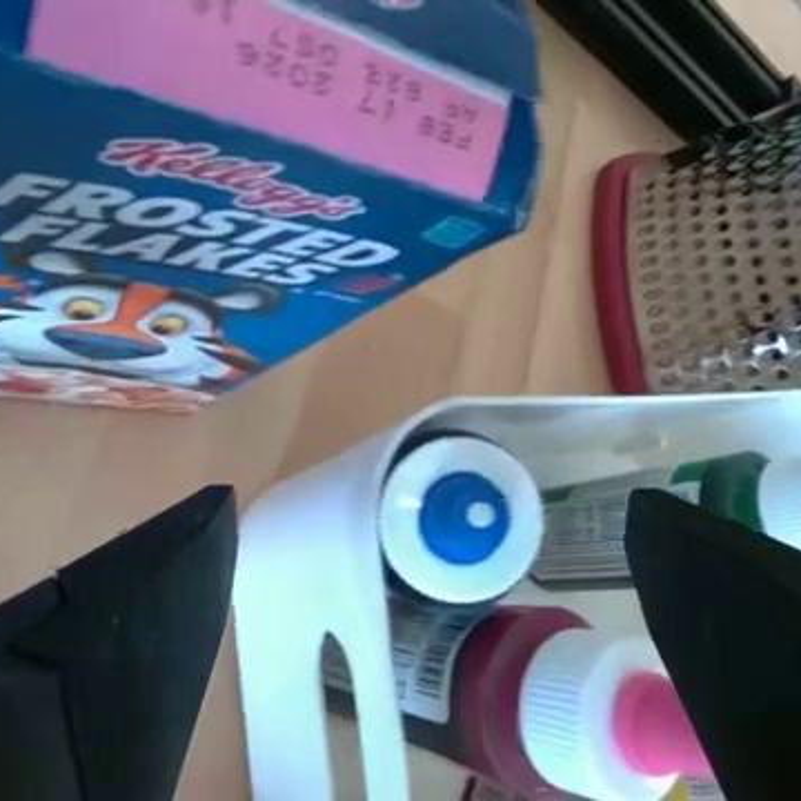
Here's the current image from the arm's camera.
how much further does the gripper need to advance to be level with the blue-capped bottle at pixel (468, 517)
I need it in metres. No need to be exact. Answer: Something like 0.02 metres.
